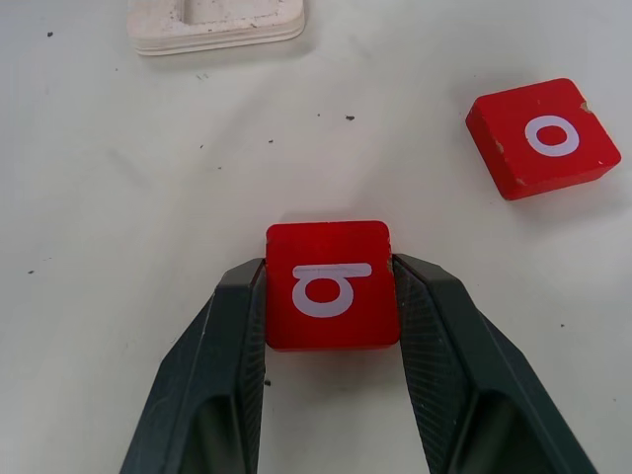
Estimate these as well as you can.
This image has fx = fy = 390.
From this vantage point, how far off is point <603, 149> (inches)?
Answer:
around 4.3 in
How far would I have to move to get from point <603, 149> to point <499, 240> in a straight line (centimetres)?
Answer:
around 3.8 cm
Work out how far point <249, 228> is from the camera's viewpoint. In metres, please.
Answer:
around 0.119 m
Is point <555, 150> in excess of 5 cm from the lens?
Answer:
yes
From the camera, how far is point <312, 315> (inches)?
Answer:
around 3.7 in
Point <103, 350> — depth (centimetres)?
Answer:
around 10.9 cm
